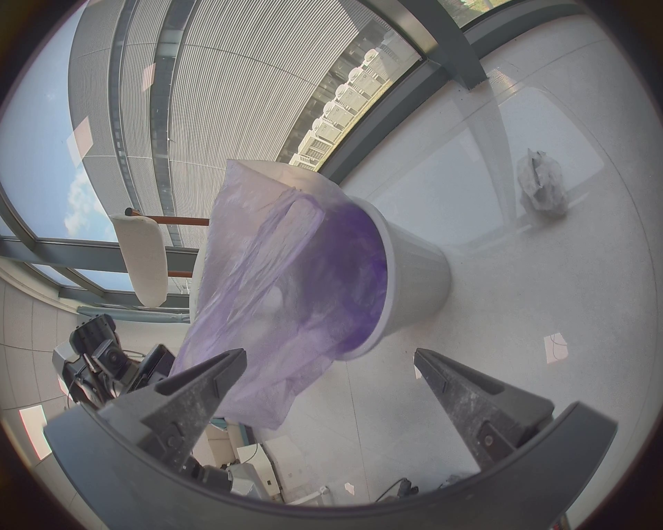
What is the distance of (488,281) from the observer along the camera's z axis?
0.26 meters

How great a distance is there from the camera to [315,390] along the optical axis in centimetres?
70.2

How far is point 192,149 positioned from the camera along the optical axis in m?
0.47

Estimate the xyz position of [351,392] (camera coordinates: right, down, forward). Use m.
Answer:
(0.071, 0.423, 0.524)

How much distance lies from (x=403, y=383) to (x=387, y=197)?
48.4 centimetres

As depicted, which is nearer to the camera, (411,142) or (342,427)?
(411,142)

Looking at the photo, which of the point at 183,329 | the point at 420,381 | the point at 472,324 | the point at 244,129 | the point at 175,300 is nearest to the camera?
the point at 472,324

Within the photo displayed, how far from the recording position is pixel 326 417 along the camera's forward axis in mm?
624

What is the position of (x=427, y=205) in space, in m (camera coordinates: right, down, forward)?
(0.220, -0.137, 0.361)

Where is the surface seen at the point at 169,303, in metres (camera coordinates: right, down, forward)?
(-2.161, 0.511, 1.895)

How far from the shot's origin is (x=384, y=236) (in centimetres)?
17.0

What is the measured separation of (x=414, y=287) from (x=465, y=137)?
362mm

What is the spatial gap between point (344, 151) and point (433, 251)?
454mm

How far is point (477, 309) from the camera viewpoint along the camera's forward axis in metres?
0.27

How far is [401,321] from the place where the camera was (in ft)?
0.69

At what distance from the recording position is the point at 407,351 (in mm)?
382

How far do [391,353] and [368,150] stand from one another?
59.0 centimetres

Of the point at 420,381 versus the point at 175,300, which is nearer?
the point at 420,381

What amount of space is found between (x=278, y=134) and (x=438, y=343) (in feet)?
2.56

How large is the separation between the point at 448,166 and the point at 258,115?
1.880 feet

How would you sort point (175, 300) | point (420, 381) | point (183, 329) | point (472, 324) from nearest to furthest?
point (472, 324), point (420, 381), point (175, 300), point (183, 329)

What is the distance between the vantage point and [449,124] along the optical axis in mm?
298

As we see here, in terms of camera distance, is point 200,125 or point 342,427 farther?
point 342,427
